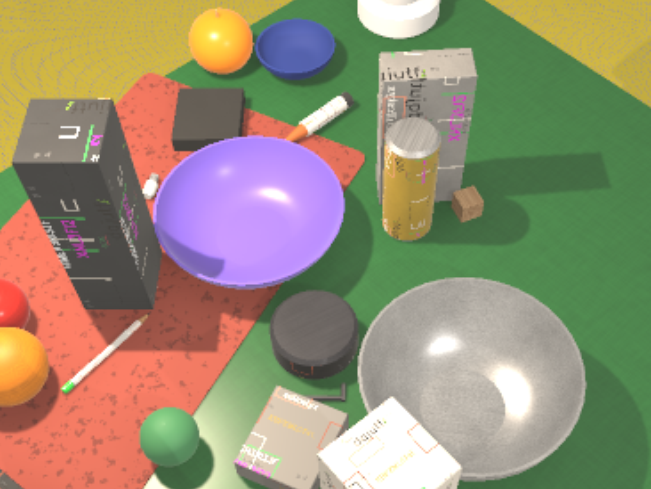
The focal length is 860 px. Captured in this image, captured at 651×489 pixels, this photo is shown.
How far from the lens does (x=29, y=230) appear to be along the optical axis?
0.939 meters

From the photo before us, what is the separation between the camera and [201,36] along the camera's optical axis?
102.9cm

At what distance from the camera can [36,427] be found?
796 millimetres

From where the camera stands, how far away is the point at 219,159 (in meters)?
0.942

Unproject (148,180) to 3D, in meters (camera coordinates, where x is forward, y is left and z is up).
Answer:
(0.959, 0.193, 0.069)

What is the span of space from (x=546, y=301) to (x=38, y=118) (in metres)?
0.506

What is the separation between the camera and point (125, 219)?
77.5 cm

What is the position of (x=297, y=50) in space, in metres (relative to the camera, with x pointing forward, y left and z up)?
(1.094, 0.033, 0.238)

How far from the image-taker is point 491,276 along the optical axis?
885mm

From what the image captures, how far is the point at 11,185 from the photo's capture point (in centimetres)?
98.0

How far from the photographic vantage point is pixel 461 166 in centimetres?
90.3

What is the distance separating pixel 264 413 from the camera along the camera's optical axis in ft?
2.517

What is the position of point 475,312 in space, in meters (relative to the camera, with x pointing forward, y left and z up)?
(0.813, -0.143, -0.064)

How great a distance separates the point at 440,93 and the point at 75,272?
1.257ft
